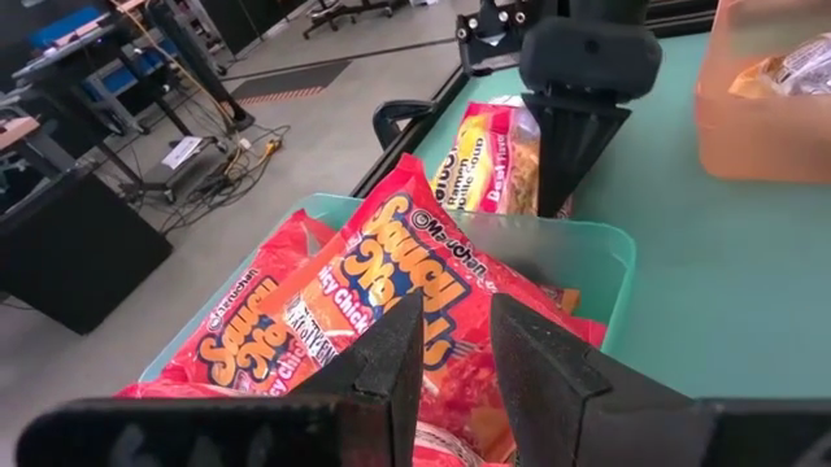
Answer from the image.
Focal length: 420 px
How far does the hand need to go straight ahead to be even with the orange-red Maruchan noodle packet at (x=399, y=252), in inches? 3.8 in.
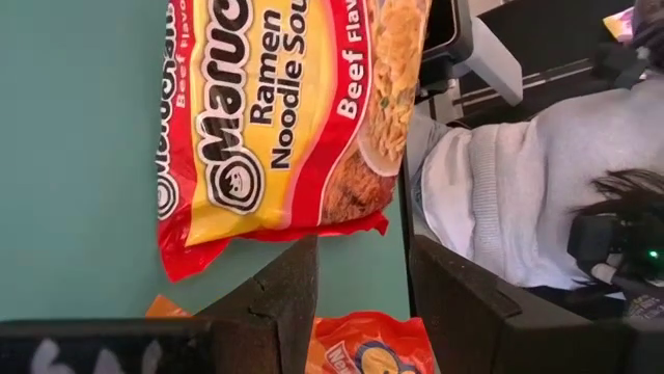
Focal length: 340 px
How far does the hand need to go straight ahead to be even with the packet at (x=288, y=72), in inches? 1.0 in.
